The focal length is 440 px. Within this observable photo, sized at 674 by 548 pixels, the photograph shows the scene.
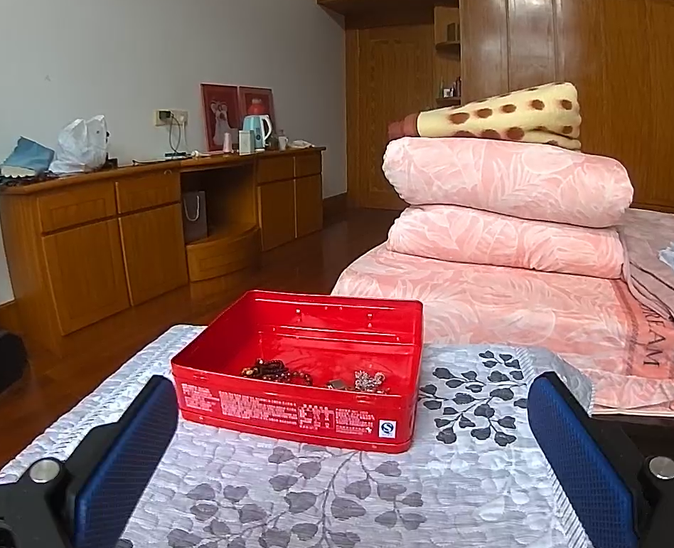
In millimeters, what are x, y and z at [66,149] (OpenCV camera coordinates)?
(-1137, -501, 1523)

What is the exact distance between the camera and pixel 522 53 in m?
2.920

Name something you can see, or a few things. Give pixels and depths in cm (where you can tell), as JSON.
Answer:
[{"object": "dark beaded bracelet", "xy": [275, 373]}, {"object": "bed", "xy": [552, 315], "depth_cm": 83.3}]

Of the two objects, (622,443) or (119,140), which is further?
(119,140)

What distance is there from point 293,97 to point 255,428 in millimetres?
3510

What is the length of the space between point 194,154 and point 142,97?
50.6cm

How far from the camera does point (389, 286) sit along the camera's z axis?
996mm

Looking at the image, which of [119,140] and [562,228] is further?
[119,140]

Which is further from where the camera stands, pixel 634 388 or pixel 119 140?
pixel 119 140

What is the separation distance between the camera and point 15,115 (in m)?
1.502

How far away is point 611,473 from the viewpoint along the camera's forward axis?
0.071 metres

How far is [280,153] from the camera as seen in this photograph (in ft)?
8.689

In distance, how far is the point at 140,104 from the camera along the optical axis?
2164 mm

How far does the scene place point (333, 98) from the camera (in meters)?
4.078

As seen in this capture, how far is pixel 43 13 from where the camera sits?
1471mm

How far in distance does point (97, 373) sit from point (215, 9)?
7.962 ft

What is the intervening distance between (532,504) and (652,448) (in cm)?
68.7

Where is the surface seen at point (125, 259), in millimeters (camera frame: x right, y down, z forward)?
(-921, -55, 1750)
